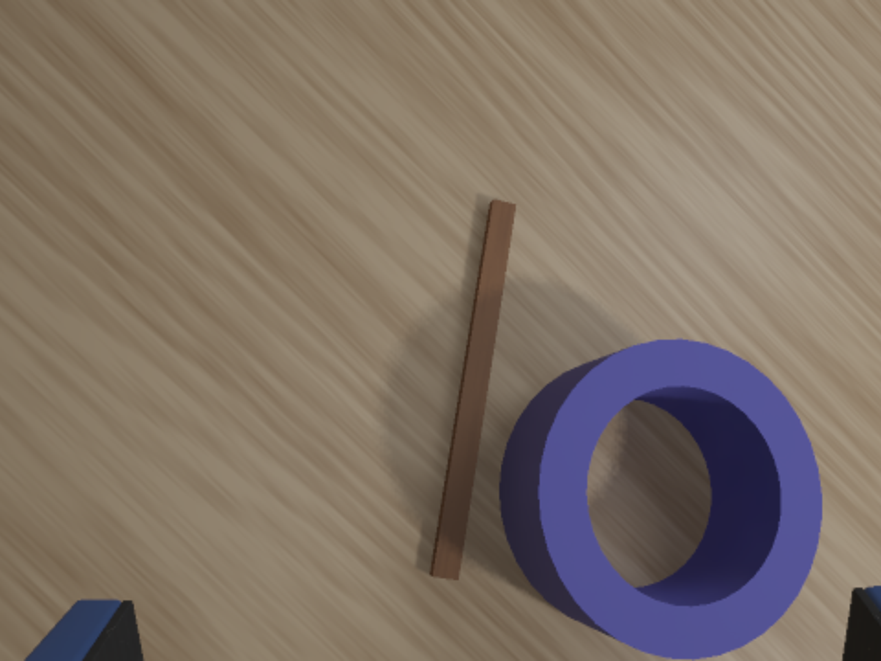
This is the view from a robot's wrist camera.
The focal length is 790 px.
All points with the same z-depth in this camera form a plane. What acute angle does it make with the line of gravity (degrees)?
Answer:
74
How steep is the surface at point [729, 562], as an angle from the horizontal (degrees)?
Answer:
90
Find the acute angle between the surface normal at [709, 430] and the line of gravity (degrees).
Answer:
90
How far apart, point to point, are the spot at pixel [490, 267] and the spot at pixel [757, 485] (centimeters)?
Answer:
13
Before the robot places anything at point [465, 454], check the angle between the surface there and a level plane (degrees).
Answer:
0
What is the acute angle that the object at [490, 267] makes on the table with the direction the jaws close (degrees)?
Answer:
80
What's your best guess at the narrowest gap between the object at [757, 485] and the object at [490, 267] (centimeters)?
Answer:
1
